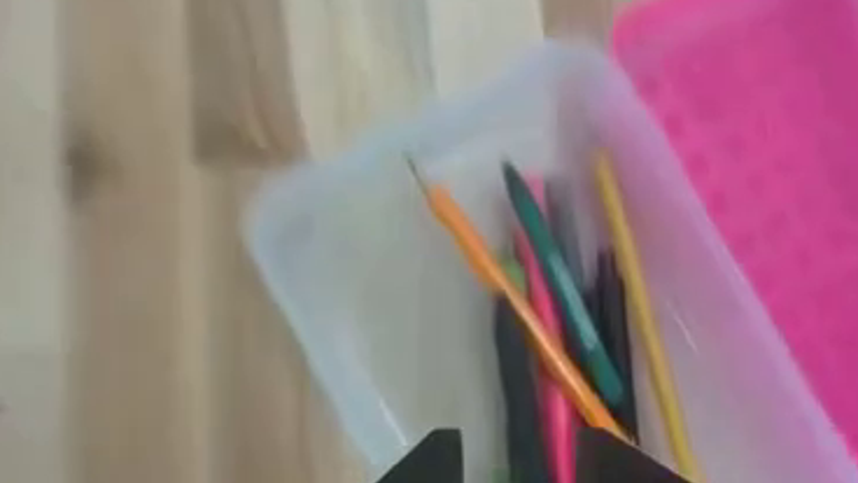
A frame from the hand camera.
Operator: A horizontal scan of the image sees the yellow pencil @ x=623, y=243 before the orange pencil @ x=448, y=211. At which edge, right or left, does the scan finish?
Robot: left
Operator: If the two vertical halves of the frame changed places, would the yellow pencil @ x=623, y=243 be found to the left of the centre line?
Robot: yes
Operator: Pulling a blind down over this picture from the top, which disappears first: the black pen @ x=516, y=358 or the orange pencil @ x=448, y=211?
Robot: the orange pencil
